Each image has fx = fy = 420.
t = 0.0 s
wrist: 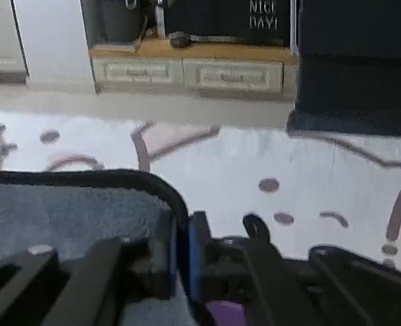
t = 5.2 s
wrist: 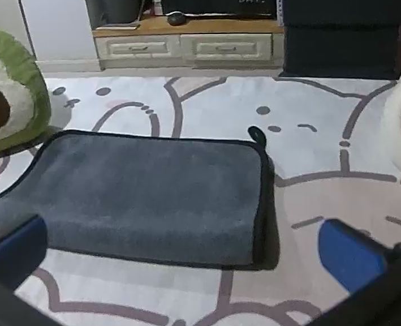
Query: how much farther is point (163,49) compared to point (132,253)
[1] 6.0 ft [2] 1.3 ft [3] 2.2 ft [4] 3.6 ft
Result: 1
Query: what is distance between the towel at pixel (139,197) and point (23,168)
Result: 0.6 ft
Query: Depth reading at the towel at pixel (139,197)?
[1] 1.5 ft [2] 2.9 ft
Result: 1
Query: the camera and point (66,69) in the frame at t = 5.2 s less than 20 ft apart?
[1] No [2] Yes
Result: 2
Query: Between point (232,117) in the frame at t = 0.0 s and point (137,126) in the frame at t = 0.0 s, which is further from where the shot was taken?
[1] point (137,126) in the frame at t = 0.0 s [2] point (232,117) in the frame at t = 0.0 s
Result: 2
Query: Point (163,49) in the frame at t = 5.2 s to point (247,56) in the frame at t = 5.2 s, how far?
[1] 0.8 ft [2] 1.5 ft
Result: 2
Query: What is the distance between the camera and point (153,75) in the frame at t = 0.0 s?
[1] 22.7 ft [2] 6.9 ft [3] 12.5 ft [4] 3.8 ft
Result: 2
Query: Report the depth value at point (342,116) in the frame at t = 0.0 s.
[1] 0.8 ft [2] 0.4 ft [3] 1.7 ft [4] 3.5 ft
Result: 4
